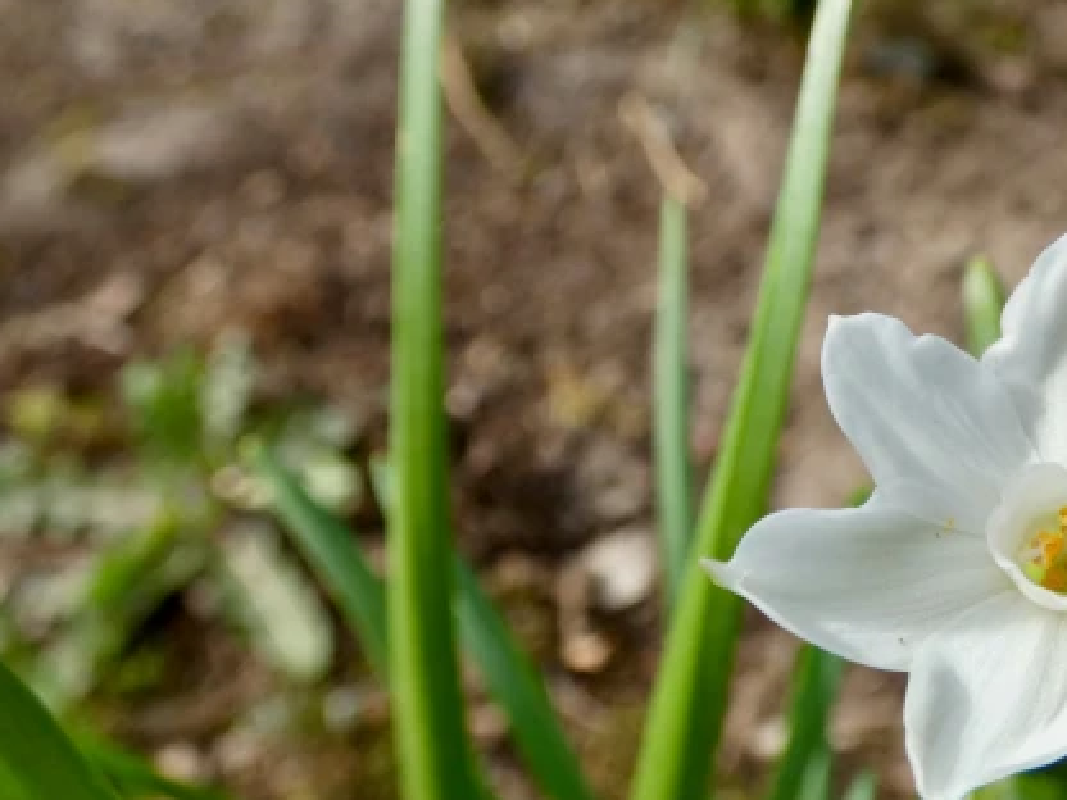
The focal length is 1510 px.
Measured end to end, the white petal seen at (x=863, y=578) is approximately 0.6 inches.
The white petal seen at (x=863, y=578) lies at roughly 3.3 inches from the camera.
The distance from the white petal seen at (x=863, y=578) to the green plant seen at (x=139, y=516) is 5.9 inches.
